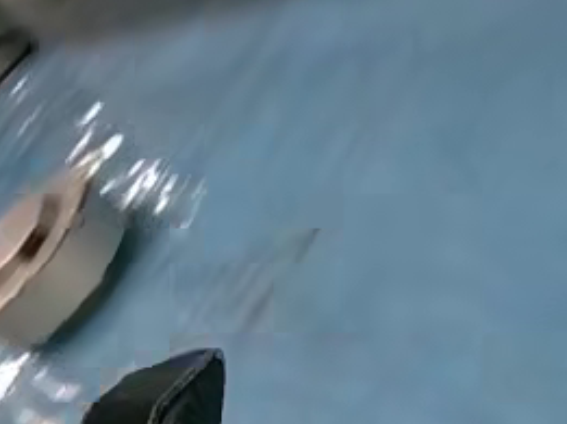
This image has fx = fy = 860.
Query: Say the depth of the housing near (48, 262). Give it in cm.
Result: about 40.0cm
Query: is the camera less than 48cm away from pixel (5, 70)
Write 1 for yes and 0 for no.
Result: 0
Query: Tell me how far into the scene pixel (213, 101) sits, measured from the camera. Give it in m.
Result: about 0.472m
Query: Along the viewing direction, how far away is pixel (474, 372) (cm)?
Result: about 22.0cm
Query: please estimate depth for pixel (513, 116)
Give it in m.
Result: about 0.282m
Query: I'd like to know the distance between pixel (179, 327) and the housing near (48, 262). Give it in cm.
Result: about 9.2cm
